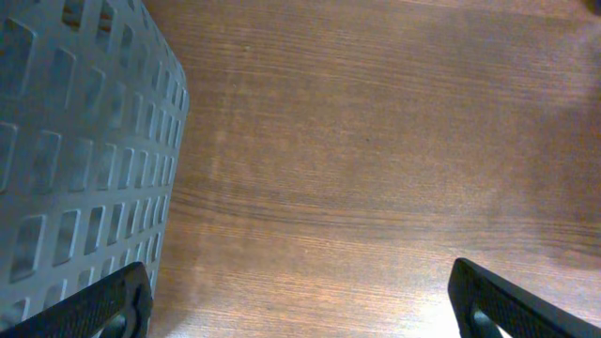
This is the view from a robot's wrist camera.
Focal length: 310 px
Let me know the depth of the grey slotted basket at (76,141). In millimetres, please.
167 millimeters
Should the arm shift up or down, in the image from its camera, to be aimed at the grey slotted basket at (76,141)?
Up
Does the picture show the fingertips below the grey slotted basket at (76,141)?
Yes
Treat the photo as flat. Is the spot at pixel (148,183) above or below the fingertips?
Above
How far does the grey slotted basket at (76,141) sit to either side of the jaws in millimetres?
124 millimeters left
